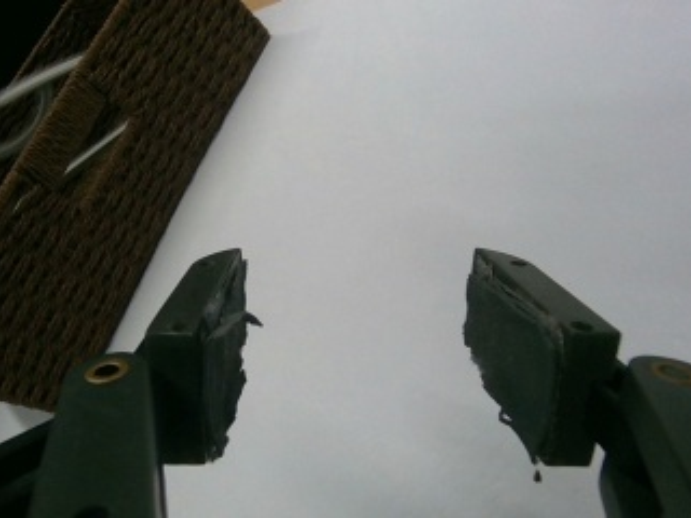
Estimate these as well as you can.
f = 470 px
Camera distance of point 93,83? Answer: 0.328m.
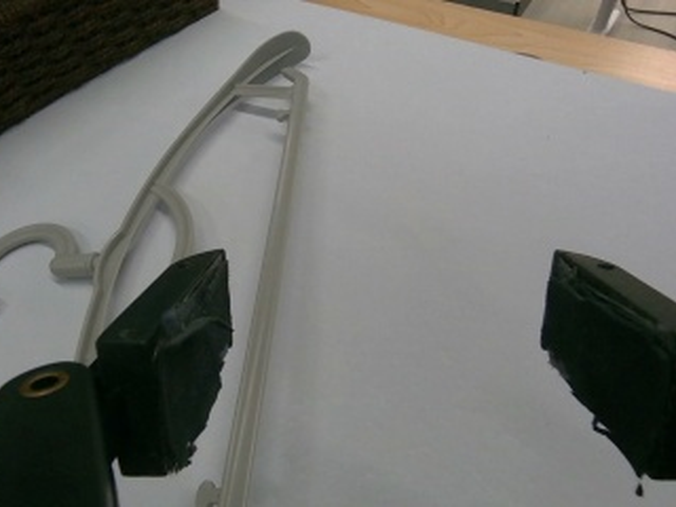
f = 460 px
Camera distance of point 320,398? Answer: 0.210m.
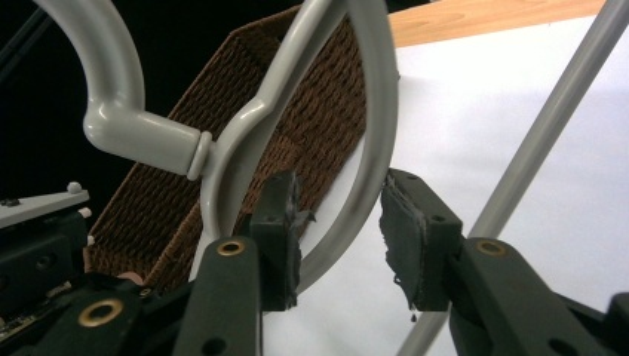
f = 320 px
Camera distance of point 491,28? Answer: 0.325m.
